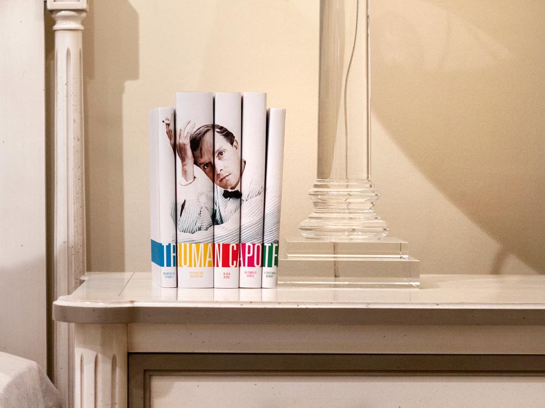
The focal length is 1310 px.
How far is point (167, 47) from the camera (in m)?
1.629
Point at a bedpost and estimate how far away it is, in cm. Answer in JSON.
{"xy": [67, 150], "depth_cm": 155.9}
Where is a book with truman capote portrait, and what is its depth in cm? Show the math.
Position in the image: (195, 186)
Edges: (193, 91), (195, 284)
Size in pixels = √((195 − 193)² + (284 − 91)²) = 193 px
Real size ≈ 19.6 cm
Depth = focal length × real size ÷ size in pixels = 1310 × 19.6 ÷ 193 = 133.0 cm
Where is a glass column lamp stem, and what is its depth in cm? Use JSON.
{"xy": [343, 76], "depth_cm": 140.5}
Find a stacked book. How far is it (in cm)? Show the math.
Position in the image: (215, 190)
Edges: (211, 286), (217, 93)
Size in pixels = √((217 − 211)² + (286 − 93)²) = 193 px
Real size ≈ 19.7 cm
Depth = focal length × real size ÷ size in pixels = 1310 × 19.7 ÷ 193 = 133.7 cm
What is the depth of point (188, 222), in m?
1.330
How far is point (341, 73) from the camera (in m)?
1.406
